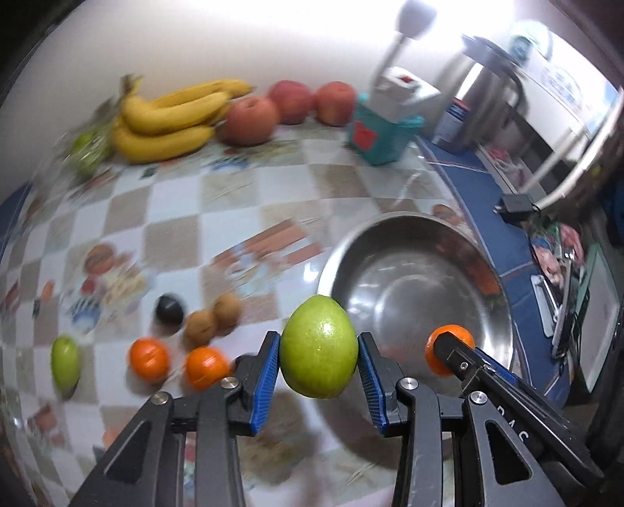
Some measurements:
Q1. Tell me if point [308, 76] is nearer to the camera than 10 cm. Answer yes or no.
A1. no

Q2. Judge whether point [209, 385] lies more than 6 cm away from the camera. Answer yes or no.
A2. yes

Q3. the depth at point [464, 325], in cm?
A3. Depth: 23.2 cm.

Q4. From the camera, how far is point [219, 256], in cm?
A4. 21.4 cm.

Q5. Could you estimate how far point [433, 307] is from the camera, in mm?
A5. Point [433, 307] sits about 235 mm away.

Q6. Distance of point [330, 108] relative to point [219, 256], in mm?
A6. I get 281 mm.

